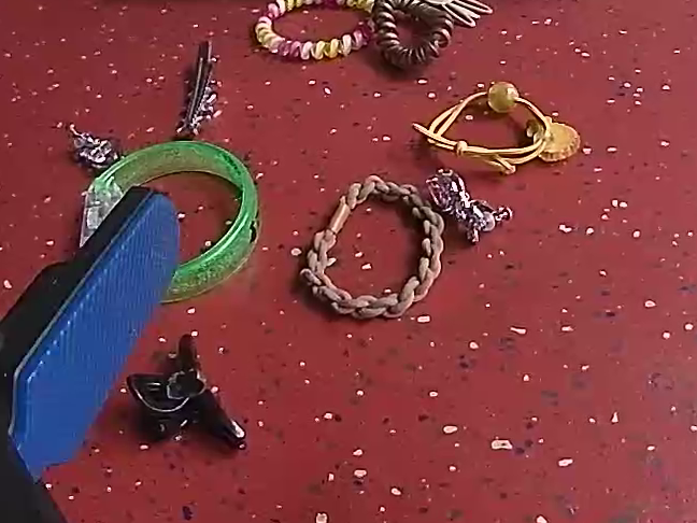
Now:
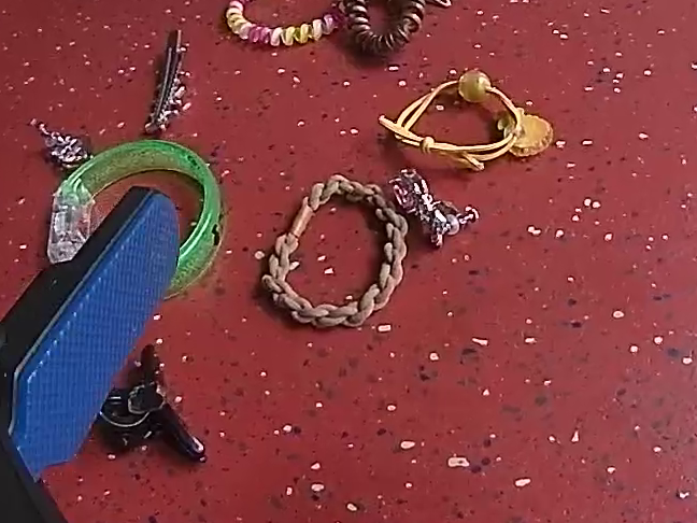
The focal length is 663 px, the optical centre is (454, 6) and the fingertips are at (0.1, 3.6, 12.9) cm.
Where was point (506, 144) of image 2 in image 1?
[536, 149]
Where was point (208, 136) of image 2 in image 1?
[240, 141]
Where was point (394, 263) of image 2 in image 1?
[432, 257]
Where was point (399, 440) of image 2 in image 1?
[441, 425]
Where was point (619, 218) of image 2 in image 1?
[645, 217]
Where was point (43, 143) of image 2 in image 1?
[71, 145]
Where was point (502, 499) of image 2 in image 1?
[546, 480]
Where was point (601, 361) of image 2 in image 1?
[635, 347]
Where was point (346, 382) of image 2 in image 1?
[386, 370]
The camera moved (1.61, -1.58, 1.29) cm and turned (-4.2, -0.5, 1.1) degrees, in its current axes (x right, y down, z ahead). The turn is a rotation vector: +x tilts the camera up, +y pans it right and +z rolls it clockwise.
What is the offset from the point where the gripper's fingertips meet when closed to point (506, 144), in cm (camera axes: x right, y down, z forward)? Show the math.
Match in image 1: (536, 149)
Lens distortion: small
With the camera's turn undone = (536, 149) rotated by (4.2, 0.5, -1.1) degrees = (543, 97)
Disparity in y = 97 - 144 = -47 px
Pixels from centre = 97 - 6 = 91 px
Depth = (focal length * move down - pixels from centre * move ahead) / disparity = (663 * (-1.58) - 91 * 1.29) / (-47) = (-1047.54 - 117.39) / (-47) = -1164.93 / (-47) = 24.8 cm
Right of the camera = (x - centre x) * depth / focal length = (506 - 454) * 24.8 / 663 = 1.9 cm
Down from the camera = (y - centre y) * depth / focal length = (144 - 6) * 24.8 / 663 = 5.2 cm
Offset = (right, down, depth) - fingertips = (1.9, 5.2, 24.8) - (0.1, 3.6, 12.9) = (1.8, 1.6, 11.9) cm
Would the fingertips close on that exact spot? no
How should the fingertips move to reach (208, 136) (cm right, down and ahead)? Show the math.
Match in image 1: (240, 141)
Lens distortion: too large to triangulate
Estimated depth: about 27.3 cm
Right of the camera: about -10.8 cm
Down from the camera: about 5.7 cm
Offset = (right, down, depth) - fingertips = (-10.8, 5.7, 27.3) - (0.1, 3.6, 12.9) = (-10.9, 2.1, 14.4) cm
Would the fingertips close on that exact spot? no
